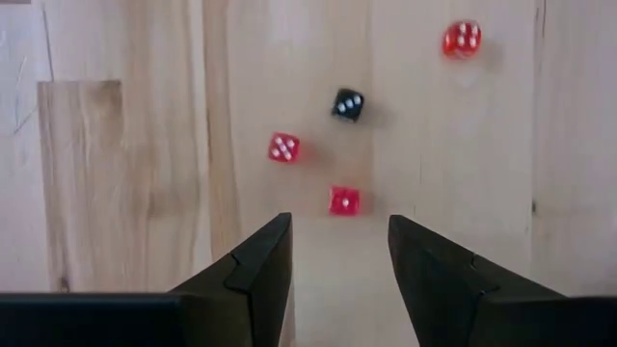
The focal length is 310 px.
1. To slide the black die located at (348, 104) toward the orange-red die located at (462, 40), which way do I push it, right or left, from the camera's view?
right
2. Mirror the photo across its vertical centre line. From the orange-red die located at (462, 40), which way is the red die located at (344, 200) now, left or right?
right
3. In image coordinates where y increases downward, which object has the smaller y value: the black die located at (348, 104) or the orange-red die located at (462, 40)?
the orange-red die
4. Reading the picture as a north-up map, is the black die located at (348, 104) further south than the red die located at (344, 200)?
no
